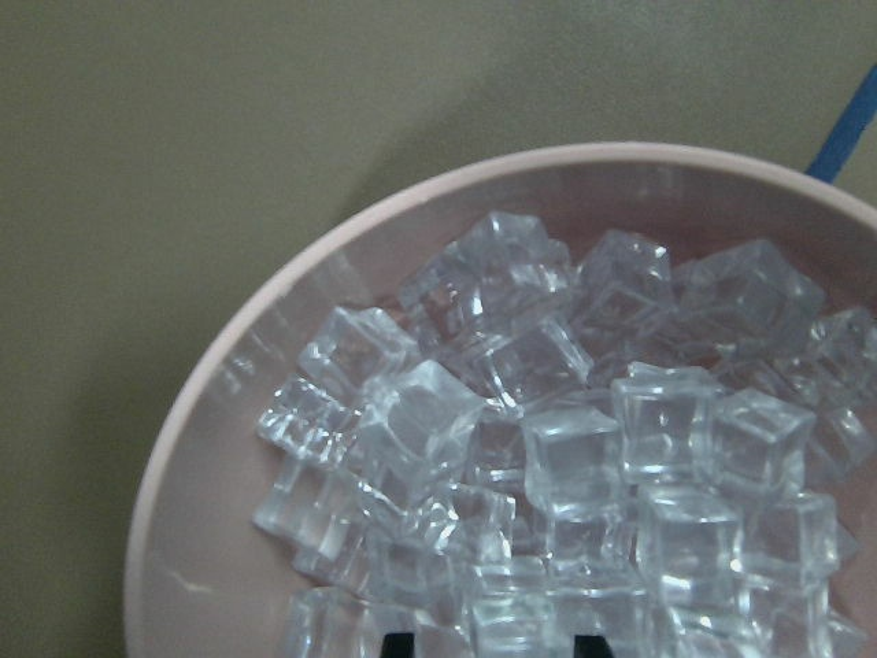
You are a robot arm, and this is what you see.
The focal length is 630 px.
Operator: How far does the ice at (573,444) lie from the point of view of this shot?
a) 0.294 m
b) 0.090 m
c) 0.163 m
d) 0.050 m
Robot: c) 0.163 m
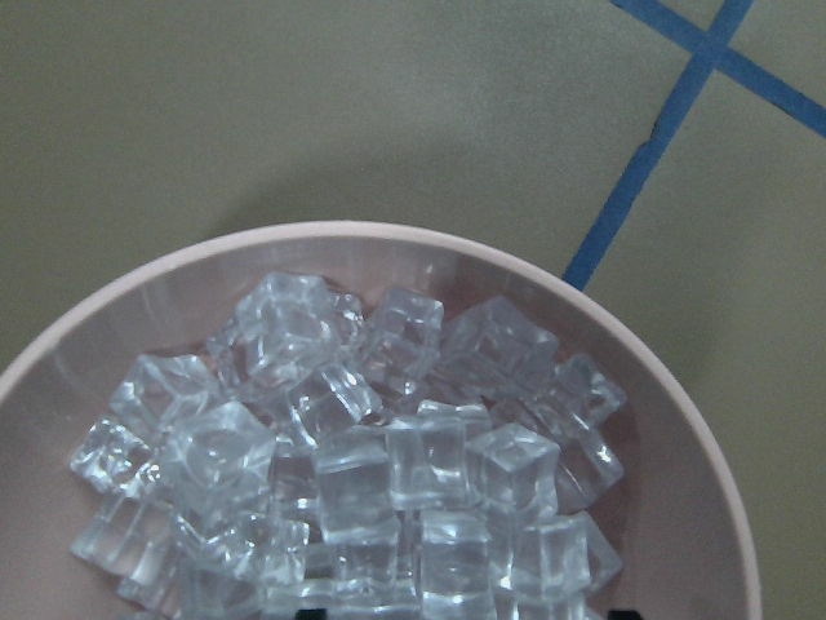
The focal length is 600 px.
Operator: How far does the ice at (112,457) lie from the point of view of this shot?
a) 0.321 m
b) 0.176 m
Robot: b) 0.176 m
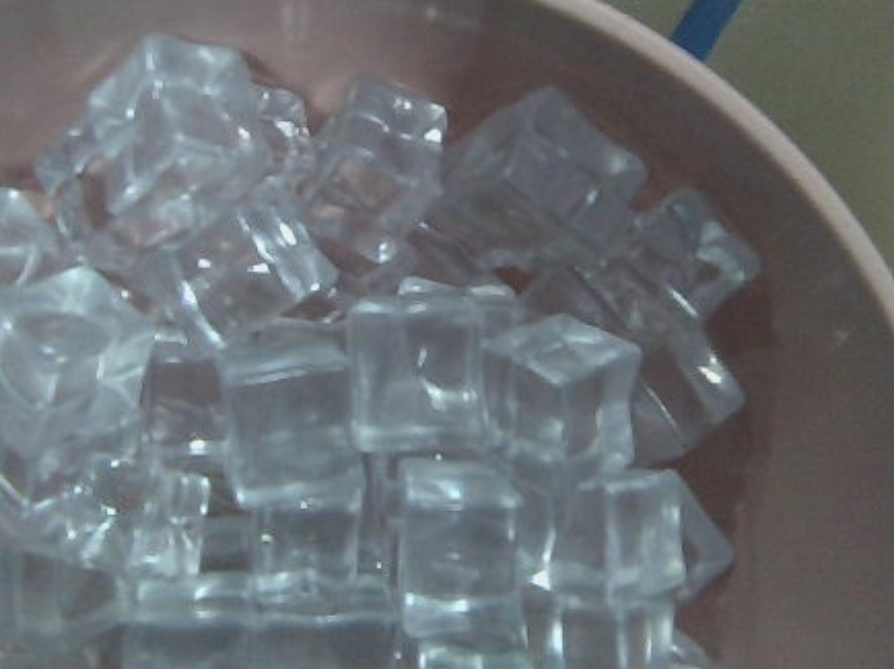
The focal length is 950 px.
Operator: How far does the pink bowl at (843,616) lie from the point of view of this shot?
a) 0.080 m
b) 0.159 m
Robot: b) 0.159 m
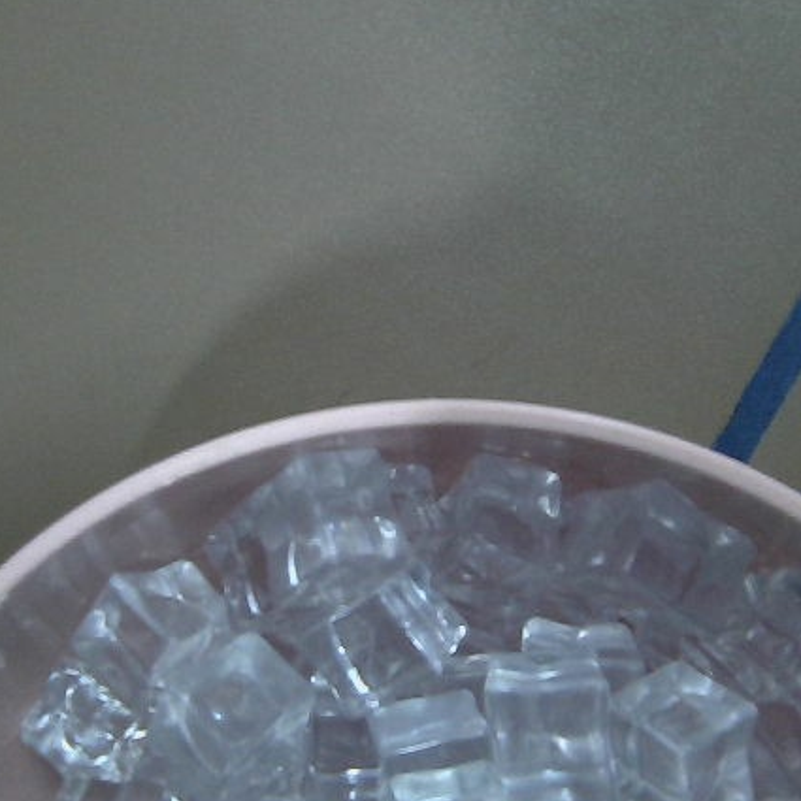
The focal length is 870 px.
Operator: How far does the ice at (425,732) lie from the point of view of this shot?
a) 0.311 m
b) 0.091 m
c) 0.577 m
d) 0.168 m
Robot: d) 0.168 m
